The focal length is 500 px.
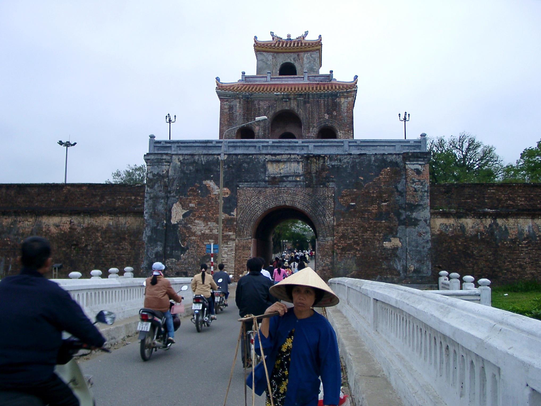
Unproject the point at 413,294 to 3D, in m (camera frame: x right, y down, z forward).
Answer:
(1.26, 0.80, 4.34)

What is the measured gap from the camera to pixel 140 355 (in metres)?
7.37

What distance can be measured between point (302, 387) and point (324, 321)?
0.41 metres

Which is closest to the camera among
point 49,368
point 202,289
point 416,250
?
point 49,368

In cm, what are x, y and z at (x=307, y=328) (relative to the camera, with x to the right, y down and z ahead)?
(23, 77, 305)

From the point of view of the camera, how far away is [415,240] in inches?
824

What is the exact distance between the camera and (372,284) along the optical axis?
712cm

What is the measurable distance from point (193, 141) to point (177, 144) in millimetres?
726

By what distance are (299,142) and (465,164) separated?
28939mm

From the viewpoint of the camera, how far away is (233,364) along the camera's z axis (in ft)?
11.0

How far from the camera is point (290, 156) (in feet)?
71.0

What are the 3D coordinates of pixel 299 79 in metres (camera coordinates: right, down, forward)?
(1.58, -6.70, 26.94)

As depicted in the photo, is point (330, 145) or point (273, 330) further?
point (330, 145)

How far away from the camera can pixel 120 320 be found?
975 centimetres

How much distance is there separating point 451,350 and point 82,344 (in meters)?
2.26

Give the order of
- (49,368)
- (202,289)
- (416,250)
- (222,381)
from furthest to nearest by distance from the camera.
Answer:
1. (416,250)
2. (202,289)
3. (222,381)
4. (49,368)

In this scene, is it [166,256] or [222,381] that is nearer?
[222,381]

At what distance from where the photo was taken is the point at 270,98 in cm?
2580

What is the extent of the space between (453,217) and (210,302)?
14716 mm

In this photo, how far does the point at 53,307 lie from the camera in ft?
9.41

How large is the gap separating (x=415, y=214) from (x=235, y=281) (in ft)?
26.9

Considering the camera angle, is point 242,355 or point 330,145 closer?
point 242,355

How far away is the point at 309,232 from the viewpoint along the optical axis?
6419 centimetres
